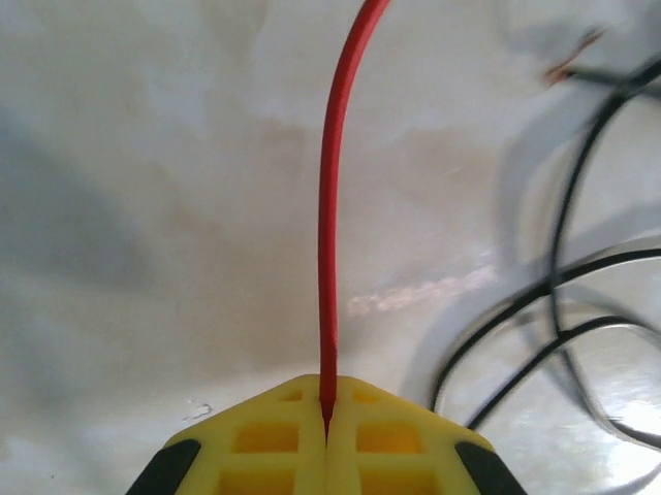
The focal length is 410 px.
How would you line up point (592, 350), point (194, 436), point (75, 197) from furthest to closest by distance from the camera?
1. point (592, 350)
2. point (75, 197)
3. point (194, 436)

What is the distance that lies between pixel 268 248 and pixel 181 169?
0.026 m

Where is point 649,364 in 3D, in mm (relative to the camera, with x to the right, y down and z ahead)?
(108, 38, 133)

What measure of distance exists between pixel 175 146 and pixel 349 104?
39 mm

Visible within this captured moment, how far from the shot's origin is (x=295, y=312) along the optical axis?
0.103 m

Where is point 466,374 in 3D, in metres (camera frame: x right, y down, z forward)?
(0.042, 0.037, 0.120)

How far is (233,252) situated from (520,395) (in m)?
0.099

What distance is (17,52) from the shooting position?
0.251 feet

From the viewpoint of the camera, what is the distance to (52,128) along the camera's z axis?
0.267ft

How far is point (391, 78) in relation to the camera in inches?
3.58

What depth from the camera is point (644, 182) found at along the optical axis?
11.1 centimetres

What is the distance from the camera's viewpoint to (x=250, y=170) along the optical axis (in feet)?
0.299

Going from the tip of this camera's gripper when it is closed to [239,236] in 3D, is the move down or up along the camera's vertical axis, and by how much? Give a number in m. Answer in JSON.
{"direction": "up", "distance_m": 0.038}

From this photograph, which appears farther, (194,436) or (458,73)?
(458,73)

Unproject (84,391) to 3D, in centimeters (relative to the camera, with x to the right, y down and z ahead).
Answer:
(-5.9, 3.5, 9.9)

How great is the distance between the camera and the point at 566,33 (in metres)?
0.095

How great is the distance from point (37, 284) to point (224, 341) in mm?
44

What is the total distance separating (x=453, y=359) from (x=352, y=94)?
78 mm

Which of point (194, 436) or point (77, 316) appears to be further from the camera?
point (77, 316)

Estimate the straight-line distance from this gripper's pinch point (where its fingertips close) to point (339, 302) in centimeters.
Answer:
2.4

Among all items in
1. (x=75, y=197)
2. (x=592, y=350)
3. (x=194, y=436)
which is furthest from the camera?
(x=592, y=350)

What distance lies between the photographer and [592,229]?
0.113 m

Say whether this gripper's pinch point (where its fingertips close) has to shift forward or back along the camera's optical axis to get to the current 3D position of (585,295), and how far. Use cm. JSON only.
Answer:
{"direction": "forward", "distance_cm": 2.6}

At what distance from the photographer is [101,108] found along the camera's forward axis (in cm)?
8.2

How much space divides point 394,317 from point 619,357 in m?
0.081

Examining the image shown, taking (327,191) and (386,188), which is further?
(386,188)

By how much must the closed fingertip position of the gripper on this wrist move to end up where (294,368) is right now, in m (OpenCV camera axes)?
(-0.008, -0.003, 0.014)
